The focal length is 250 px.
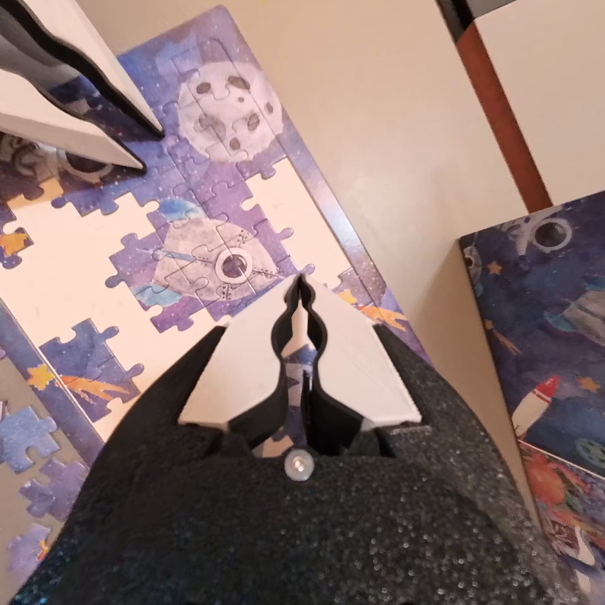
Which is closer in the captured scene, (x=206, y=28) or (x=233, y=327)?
(x=233, y=327)

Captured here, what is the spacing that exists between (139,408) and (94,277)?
125 mm

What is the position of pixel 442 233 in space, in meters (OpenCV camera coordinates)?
(0.096, -0.047, 0.174)

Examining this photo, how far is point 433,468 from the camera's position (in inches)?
2.14

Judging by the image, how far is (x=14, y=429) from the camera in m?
0.147

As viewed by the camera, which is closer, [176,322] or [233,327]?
[233,327]

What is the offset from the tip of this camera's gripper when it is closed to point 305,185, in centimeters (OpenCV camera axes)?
(0.3, -6.0, 1.1)

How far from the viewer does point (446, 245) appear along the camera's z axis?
6.87 inches

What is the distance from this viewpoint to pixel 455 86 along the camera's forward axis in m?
0.173

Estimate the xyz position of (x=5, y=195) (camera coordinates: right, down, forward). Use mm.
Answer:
(-169, -61, 145)

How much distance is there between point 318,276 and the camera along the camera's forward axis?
0.544 ft

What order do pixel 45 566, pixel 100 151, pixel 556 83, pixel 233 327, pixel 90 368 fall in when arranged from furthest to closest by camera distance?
pixel 556 83 > pixel 90 368 > pixel 100 151 > pixel 233 327 > pixel 45 566

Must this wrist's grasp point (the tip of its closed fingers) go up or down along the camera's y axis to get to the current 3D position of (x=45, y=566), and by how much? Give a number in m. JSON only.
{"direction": "down", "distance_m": 0.059}

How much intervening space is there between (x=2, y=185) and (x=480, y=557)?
0.815 feet

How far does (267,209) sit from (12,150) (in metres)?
0.146

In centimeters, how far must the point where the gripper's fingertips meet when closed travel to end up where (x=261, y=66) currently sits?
13.5

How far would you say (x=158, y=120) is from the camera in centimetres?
15.3

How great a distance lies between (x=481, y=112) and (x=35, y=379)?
0.331 metres

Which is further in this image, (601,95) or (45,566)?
(601,95)

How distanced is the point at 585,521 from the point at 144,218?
0.326m

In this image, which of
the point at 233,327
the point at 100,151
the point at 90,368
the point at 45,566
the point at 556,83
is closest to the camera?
the point at 45,566

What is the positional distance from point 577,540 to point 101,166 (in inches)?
14.83

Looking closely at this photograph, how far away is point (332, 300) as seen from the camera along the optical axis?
4.28 inches

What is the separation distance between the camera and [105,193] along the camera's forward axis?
0.150 metres

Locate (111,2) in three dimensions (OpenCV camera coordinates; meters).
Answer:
(-0.112, -0.176, 0.148)

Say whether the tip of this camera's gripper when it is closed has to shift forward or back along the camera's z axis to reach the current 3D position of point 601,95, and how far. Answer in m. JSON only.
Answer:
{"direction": "forward", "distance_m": 0.032}

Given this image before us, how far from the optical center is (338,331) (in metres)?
0.093
